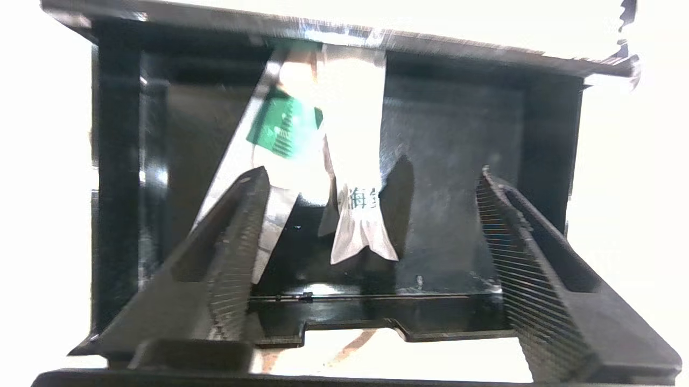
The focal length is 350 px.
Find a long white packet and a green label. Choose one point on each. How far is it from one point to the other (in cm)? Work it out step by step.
Long white packet: at (352, 69), depth ≈ 15.8 cm
Green label: at (288, 120), depth ≈ 16.5 cm
Offset across the image ≈ 3.7 cm
Depth offset = 16.5 − 15.8 = 0.7 cm
Distance = √(offset across the image² + depth offset²) = √(3.7² + 0.7²) = 3.8 cm
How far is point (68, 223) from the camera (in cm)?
17.1
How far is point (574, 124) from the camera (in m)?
0.159
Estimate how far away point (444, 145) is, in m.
0.186
